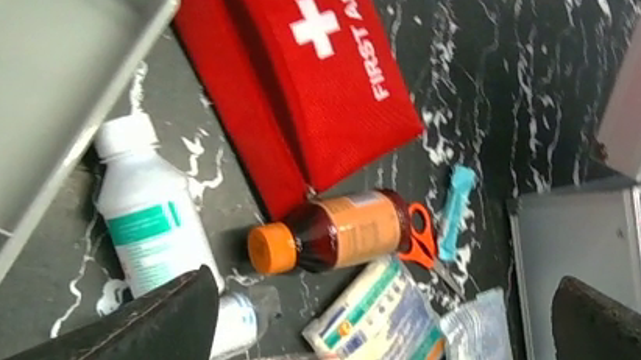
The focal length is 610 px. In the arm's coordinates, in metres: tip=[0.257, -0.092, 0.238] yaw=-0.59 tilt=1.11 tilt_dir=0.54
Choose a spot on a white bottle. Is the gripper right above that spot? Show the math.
White bottle: at (147, 211)
Going straight down, the gripper lands at: (127, 269)
Gap right in the image ≈ 0.004 m
Gap up in the image ≈ 0.028 m
Image right, in the arm's axes = (cos(yaw), sin(yaw)) = (cos(-0.59), sin(-0.59)) = (0.831, -0.556)
Image up, in the arm's axes = (-sin(yaw), cos(yaw)) = (0.556, 0.831)
Move = gap right × image right + gap up × image up = 0.004 × (0.831, -0.556) + 0.028 × (0.556, 0.831) = (0.019, 0.021) m
New position = tip + move = (0.257, -0.092) + (0.019, 0.021) = (0.276, -0.071) m
Distance to move = √(0.019² + 0.021²) = 0.028 m
Lined up (within 0.02 m)? 0.028 ≥ 0.02, so no
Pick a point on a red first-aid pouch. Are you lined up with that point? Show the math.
Red first-aid pouch: at (279, 28)
Going straight down, the gripper lands at: (127, 269)
Gap right in the image ≈ 0.077 m
Gap up in the image ≈ 0.137 m
Image right, in the arm's axes = (cos(yaw), sin(yaw)) = (cos(-0.59), sin(-0.59)) = (0.831, -0.556)
Image up, in the arm's axes = (-sin(yaw), cos(yaw)) = (0.556, 0.831)
Move = gap right × image right + gap up × image up = 0.077 × (0.831, -0.556) + 0.137 × (0.556, 0.831) = (0.140, 0.071) m
New position = tip + move = (0.257, -0.092) + (0.140, 0.071) = (0.397, -0.021) m
Distance to move = √(0.140² + 0.071²) = 0.157 m
Lined up (within 0.02 m)? 0.157 ≥ 0.02, so no
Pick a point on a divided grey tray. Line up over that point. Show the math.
Divided grey tray: at (33, 13)
Going straight down, the gripper lands at: (127, 269)
Gap right in the image ≈ -0.042 m
Gap up in the image ≈ 0.126 m
Image right, in the arm's axes = (cos(yaw), sin(yaw)) = (cos(-0.59), sin(-0.59)) = (0.831, -0.556)
Image up, in the arm's axes = (-sin(yaw), cos(yaw)) = (0.556, 0.831)
Move = gap right × image right + gap up × image up = -0.042 × (0.831, -0.556) + 0.126 × (0.556, 0.831) = (0.035, 0.128) m
New position = tip + move = (0.257, -0.092) + (0.035, 0.128) = (0.292, 0.036) m
Distance to move = √(0.035² + 0.128²) = 0.133 m
Lined up already (within 0.02 m)? 0.133 ≥ 0.02, so no
